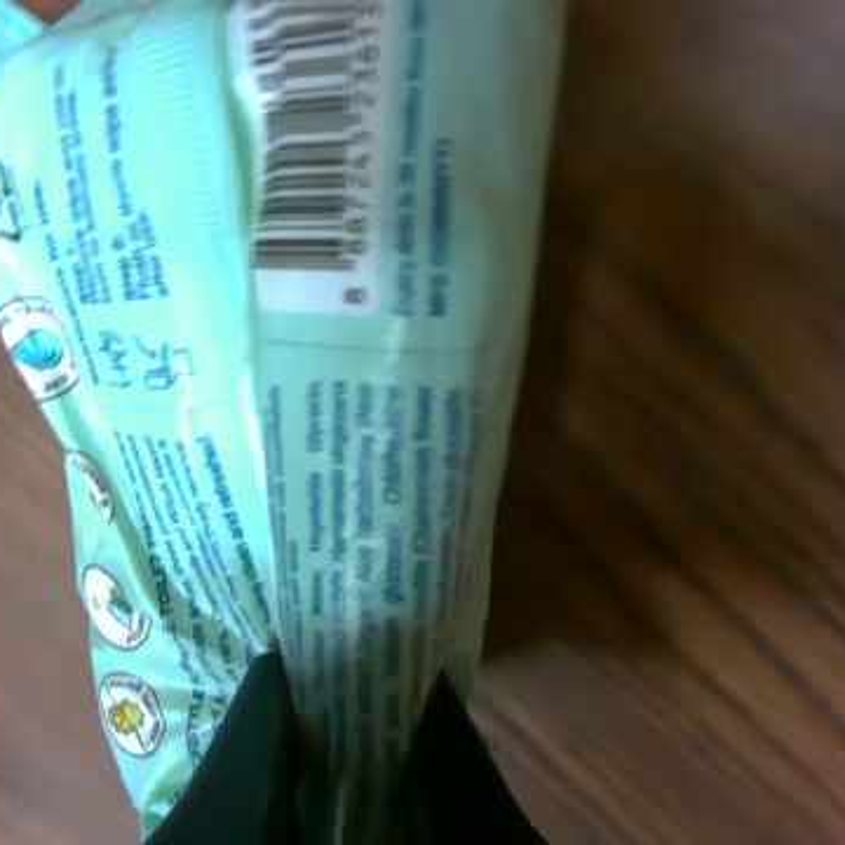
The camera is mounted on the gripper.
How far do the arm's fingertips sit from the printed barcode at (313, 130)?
6.7 centimetres
